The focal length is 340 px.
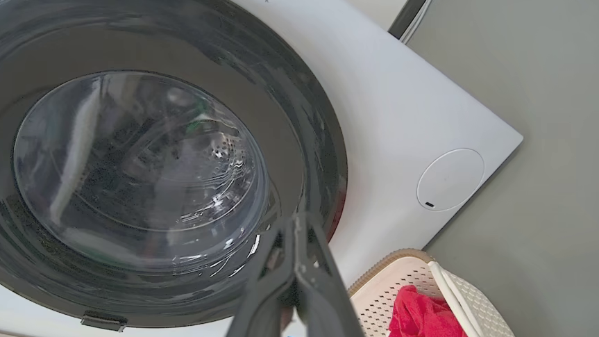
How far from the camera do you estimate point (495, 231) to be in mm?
506

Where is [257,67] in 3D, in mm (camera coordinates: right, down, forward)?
(-43, -101, 348)

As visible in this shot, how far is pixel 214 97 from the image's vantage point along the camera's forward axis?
0.37 m

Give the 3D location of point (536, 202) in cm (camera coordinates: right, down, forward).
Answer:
(33.1, 4.7, 47.3)

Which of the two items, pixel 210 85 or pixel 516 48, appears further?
pixel 516 48

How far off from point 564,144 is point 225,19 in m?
0.47

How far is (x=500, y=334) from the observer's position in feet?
1.22

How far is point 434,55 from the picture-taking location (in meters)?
0.82

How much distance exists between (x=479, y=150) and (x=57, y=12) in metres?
0.53

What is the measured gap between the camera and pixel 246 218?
1.505 ft

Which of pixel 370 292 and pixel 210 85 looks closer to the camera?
pixel 210 85

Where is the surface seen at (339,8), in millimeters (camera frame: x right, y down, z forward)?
(43, -170, 375)

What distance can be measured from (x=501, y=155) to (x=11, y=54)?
24.25 inches

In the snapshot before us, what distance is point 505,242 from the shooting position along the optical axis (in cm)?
48.7

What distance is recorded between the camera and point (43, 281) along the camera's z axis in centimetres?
44.4

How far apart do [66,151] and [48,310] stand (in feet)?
0.94

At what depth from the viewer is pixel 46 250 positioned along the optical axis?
0.43 m

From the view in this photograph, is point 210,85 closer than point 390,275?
Yes

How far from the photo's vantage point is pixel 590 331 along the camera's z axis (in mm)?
358

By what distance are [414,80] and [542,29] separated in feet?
1.09

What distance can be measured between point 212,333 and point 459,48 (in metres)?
0.76
